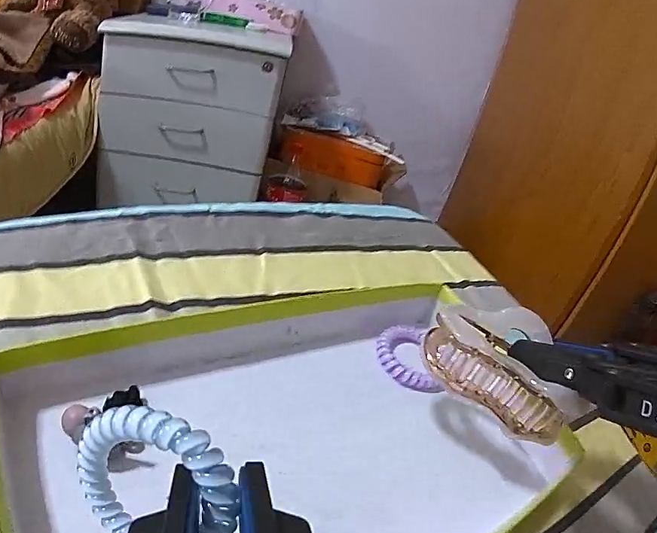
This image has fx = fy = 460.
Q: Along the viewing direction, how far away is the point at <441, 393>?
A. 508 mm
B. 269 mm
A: B
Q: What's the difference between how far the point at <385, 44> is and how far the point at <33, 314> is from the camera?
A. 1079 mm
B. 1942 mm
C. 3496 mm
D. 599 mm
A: A
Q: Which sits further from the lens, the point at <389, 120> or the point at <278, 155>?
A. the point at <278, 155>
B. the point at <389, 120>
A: B
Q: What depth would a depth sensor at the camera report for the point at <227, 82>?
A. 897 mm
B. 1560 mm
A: A
